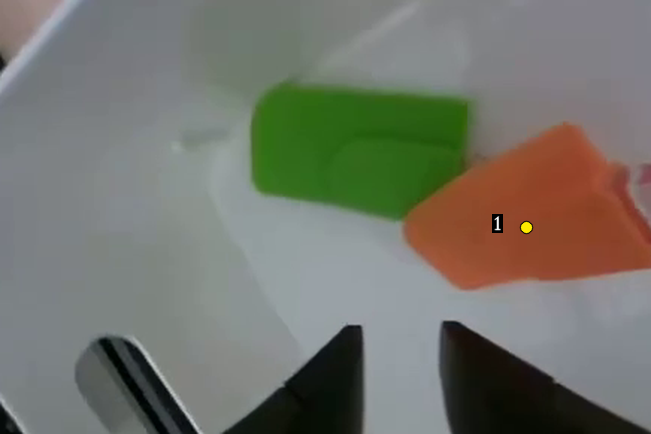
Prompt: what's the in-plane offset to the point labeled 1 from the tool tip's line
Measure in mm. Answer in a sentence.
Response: 33 mm right and 21 mm up should do it.

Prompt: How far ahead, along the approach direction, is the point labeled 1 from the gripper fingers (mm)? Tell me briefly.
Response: Still 20 mm.

